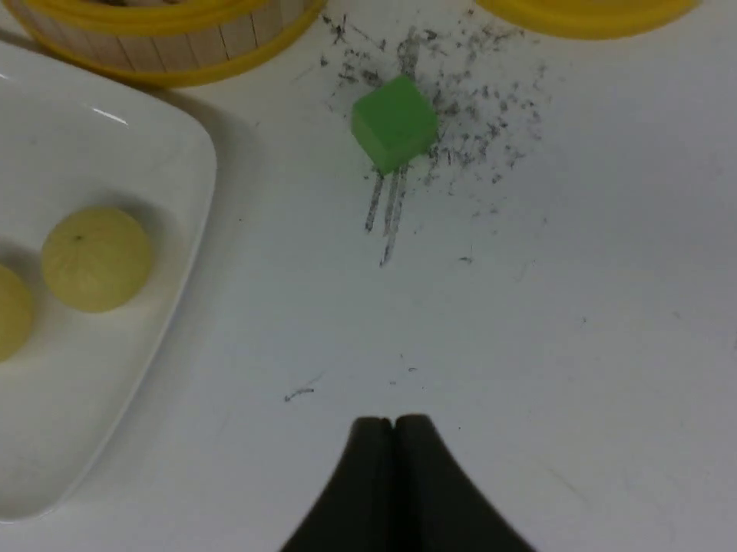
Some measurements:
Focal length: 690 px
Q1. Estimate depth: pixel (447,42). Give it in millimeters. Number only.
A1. 435

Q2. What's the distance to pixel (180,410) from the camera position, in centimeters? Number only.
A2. 37.0

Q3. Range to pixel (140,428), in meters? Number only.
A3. 0.366

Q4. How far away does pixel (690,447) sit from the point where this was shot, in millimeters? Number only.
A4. 378

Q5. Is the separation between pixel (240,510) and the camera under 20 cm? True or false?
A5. False

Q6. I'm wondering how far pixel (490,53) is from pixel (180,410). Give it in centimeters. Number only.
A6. 28.1

